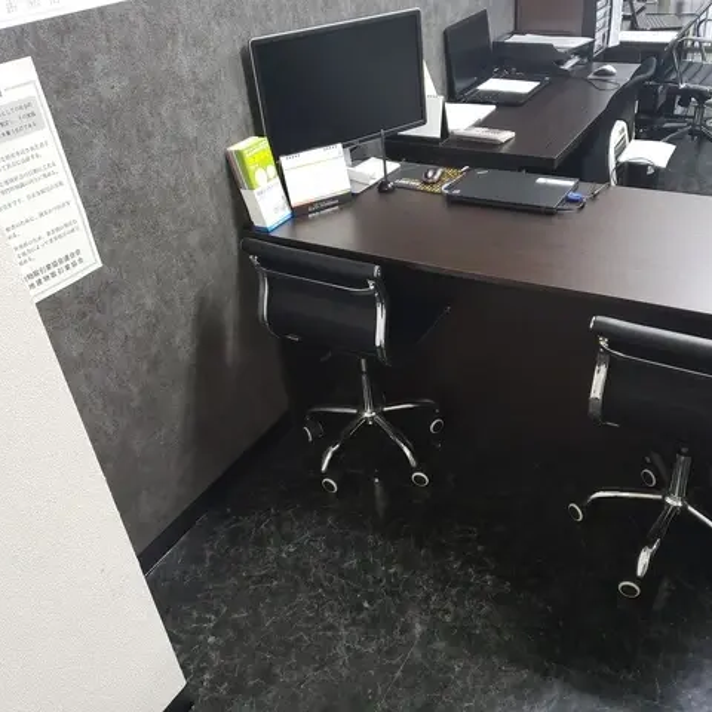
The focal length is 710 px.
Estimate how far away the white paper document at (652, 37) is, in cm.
394.9
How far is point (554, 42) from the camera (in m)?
3.603
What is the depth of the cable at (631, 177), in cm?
230.5
